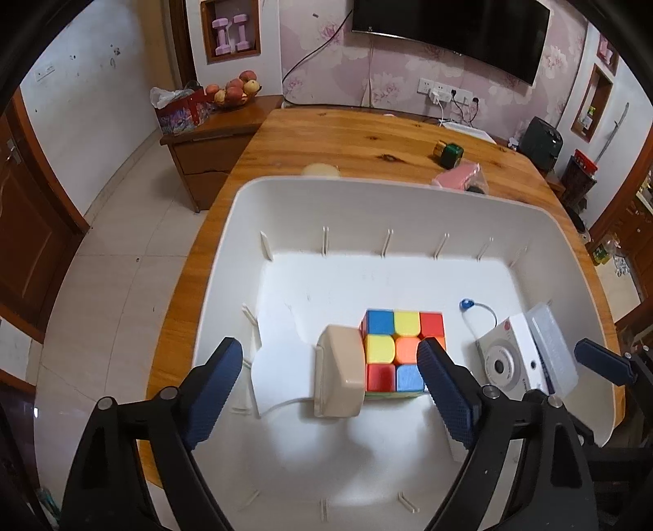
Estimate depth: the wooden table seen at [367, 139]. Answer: Depth: 390 mm.
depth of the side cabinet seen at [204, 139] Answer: Roughly 831 mm from the viewpoint.
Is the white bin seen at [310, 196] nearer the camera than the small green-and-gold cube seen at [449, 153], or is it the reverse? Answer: Going with the white bin.
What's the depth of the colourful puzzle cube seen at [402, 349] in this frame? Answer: I'd say 146 mm.
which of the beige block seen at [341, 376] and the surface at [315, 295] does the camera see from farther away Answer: The farther one is the surface at [315, 295].
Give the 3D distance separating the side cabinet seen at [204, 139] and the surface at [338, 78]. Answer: Around 762 mm.
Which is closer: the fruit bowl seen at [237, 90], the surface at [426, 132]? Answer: That's the surface at [426, 132].
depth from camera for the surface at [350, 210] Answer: It's about 206 mm away.
